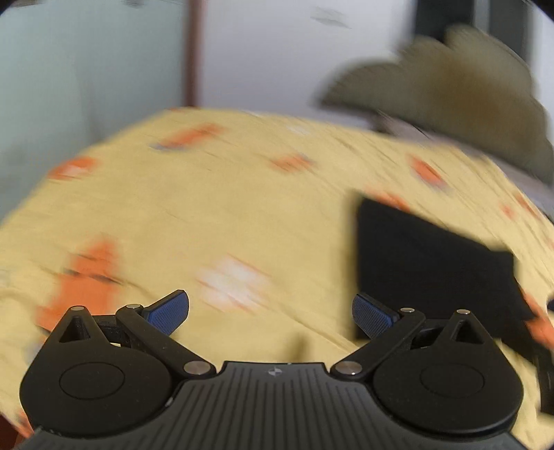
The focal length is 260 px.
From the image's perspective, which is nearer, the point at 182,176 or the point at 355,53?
the point at 182,176

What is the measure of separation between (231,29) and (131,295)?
150.7 centimetres

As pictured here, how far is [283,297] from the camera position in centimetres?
23.3

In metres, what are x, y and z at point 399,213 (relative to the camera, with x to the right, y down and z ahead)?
(0.171, -0.026, 0.326)

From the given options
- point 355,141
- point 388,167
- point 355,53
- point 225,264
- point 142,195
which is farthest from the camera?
point 355,53

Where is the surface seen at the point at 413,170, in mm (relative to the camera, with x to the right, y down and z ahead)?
(331, -148, 541)

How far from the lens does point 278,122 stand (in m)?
0.710

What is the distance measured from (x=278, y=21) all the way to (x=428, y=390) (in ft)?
5.117

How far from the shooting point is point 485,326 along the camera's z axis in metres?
0.186

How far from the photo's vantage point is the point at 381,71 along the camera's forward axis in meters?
1.114

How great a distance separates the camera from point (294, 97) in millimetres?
1322

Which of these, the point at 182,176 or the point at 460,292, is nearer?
the point at 460,292

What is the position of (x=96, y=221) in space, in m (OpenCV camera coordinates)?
(-0.232, -0.014, 0.281)

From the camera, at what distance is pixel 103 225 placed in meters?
0.276

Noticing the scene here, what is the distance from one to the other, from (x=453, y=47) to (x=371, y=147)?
1141 mm

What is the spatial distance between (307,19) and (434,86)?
798mm

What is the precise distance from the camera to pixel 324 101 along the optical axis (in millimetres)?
1292

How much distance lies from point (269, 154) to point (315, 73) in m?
1.045

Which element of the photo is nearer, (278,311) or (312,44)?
(278,311)

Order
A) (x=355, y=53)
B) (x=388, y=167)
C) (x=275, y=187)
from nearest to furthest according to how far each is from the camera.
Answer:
(x=275, y=187) < (x=388, y=167) < (x=355, y=53)

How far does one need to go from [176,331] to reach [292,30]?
148.6 centimetres

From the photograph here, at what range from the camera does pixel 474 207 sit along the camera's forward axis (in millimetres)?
437

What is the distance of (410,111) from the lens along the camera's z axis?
3.981 ft
